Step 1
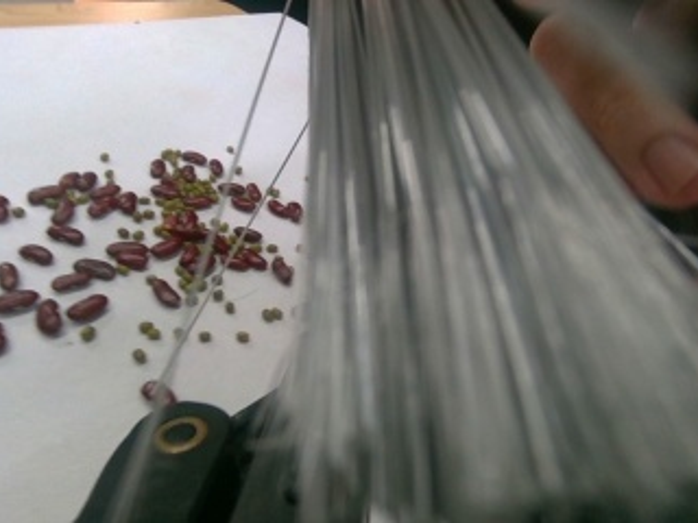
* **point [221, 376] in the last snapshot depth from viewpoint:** 0.189 m
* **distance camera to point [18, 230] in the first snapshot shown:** 0.217 m
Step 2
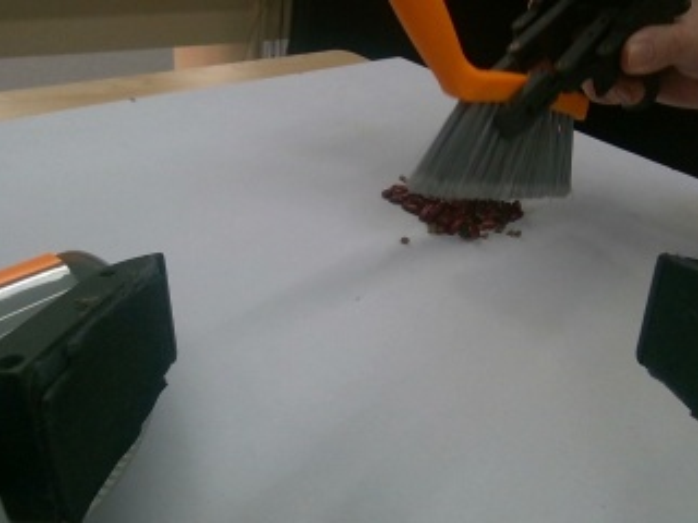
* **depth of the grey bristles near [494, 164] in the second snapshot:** 0.292 m
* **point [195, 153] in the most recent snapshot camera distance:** 0.354 m
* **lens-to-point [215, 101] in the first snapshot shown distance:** 0.362 m
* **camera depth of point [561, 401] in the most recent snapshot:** 0.225 m
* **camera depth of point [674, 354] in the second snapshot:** 0.083 m
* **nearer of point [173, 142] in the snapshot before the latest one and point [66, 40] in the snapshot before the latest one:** point [173, 142] in the snapshot before the latest one
